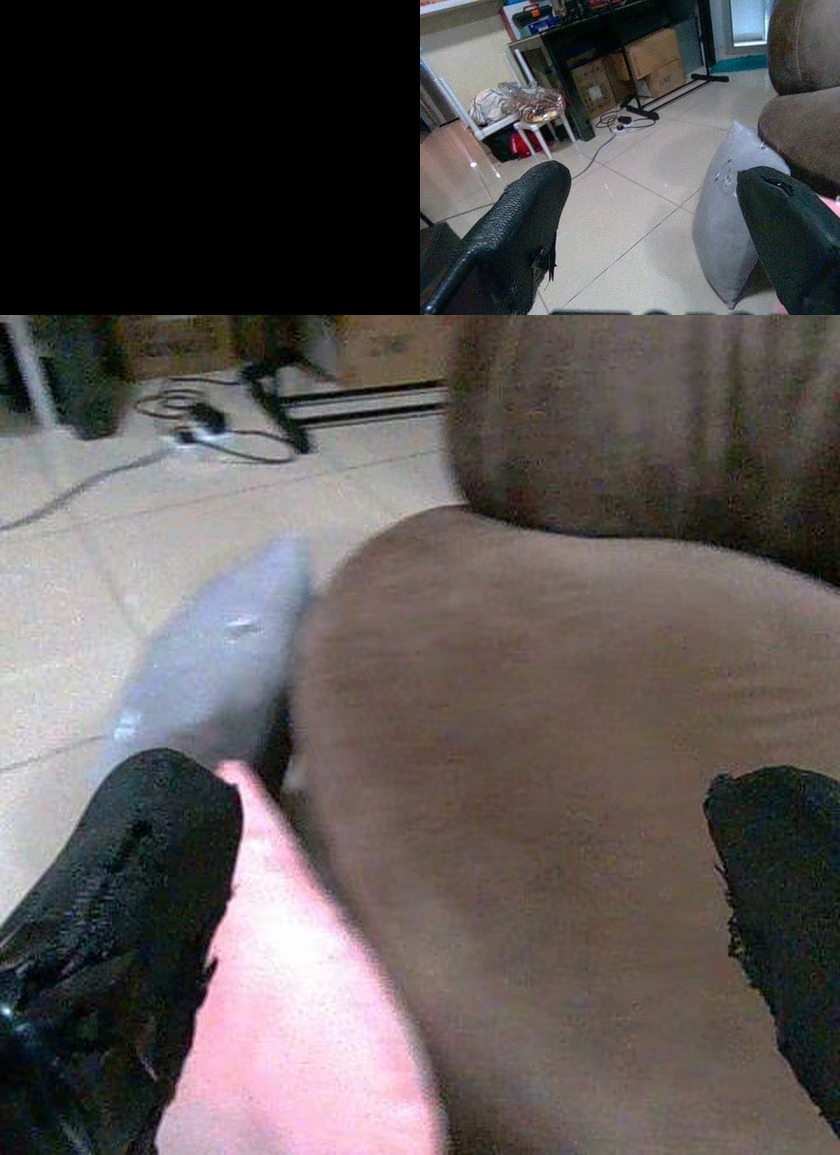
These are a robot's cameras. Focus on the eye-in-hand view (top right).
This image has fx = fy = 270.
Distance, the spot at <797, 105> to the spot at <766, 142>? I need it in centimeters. approx. 13 centimeters
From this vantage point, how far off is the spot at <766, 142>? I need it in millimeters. approx. 643 millimeters
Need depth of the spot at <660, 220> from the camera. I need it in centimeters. approx. 101 centimeters
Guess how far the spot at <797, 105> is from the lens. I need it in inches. approx. 26 inches
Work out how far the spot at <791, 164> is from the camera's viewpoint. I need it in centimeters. approx. 56 centimeters
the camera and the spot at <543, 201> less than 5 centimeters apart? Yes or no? no
